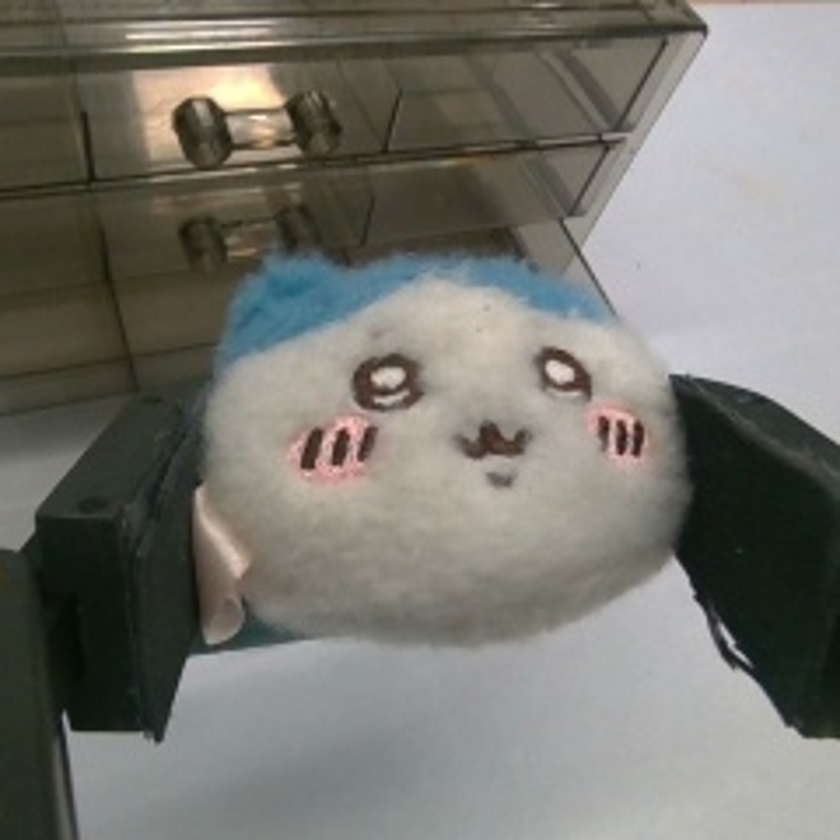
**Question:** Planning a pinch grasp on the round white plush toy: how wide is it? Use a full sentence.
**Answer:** A gripper closing on the round white plush toy needs an opening of about 5.3 cm.

